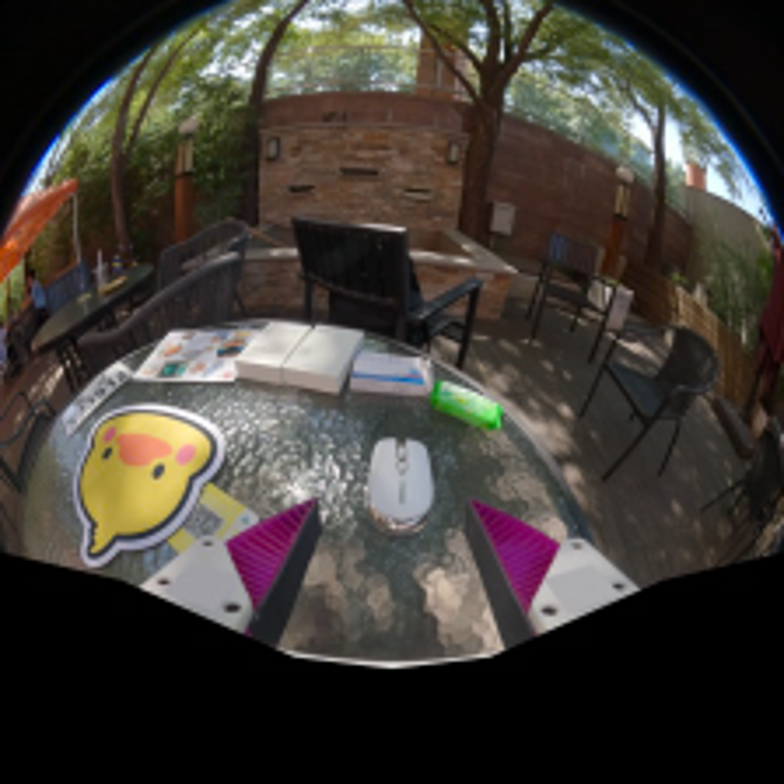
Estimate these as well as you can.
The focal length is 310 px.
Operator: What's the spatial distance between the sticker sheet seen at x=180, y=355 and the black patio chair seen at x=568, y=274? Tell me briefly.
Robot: Looks like 452.5 cm.
